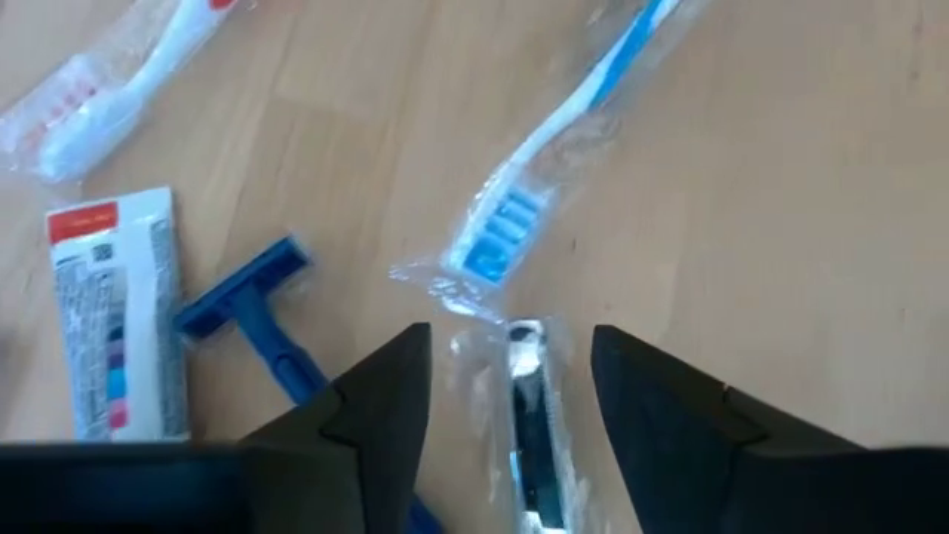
Q1. If you had to point to where the flat tube is, would you point left or right of centre?
A1. left

Q2. In the camera's view, which direction should the gripper travel to reach the flat tube, left or right?
A2. left

